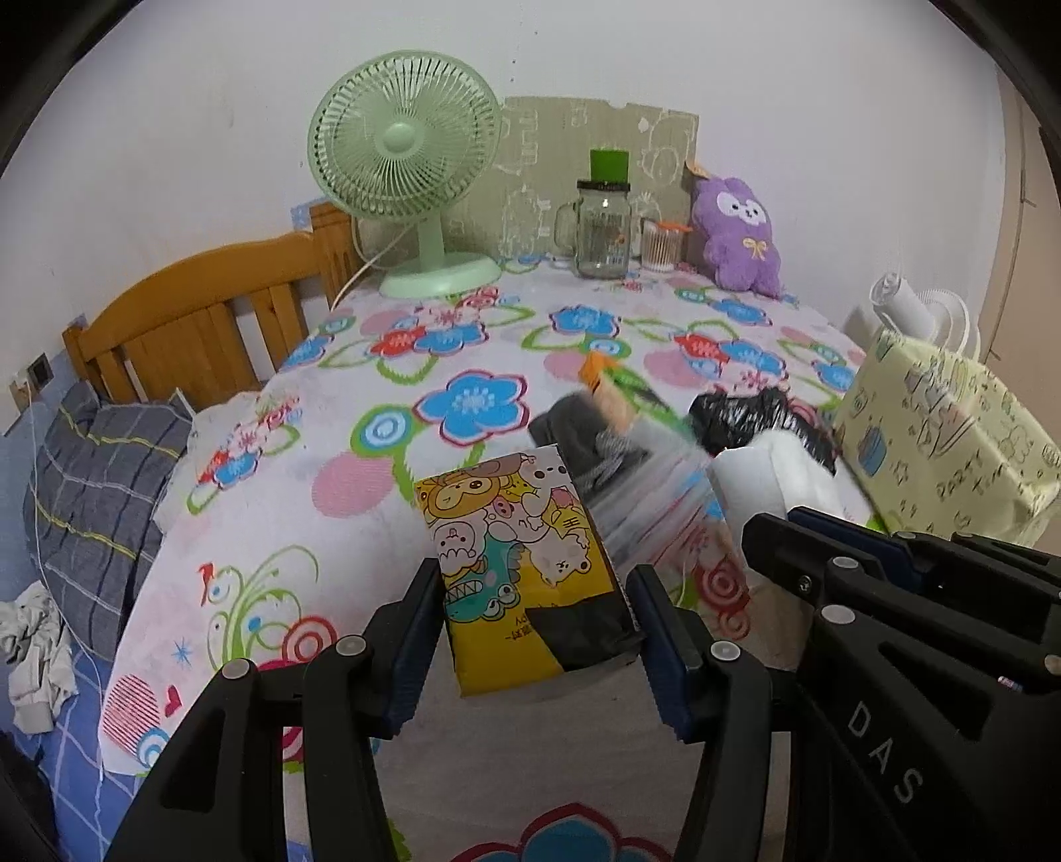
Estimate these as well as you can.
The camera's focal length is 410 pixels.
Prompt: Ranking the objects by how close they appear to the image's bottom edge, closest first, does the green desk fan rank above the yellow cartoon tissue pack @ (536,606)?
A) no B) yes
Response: A) no

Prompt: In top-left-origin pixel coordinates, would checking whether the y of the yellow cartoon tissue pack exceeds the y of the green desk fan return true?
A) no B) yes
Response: B) yes

